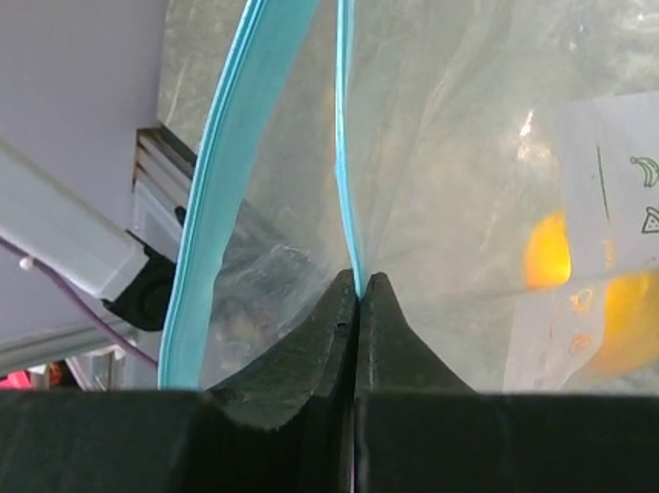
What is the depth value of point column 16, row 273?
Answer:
Point column 16, row 273 sits about 0.811 meters away.
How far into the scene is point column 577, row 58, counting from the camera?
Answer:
Close to 0.326 meters.
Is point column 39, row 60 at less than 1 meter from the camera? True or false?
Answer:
True.
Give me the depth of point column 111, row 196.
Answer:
It's 0.835 meters away.
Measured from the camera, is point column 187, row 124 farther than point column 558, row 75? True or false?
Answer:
True.
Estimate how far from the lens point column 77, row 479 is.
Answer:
Around 0.033 meters.
